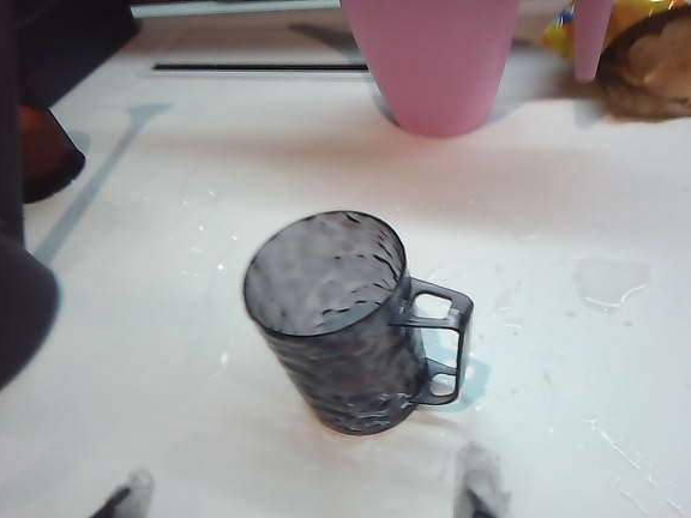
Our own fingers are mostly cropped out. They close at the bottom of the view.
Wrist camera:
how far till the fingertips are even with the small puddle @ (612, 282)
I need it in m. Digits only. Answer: 0.217
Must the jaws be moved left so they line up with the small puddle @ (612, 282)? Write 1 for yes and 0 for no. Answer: 0
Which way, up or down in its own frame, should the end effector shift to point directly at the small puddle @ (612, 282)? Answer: down
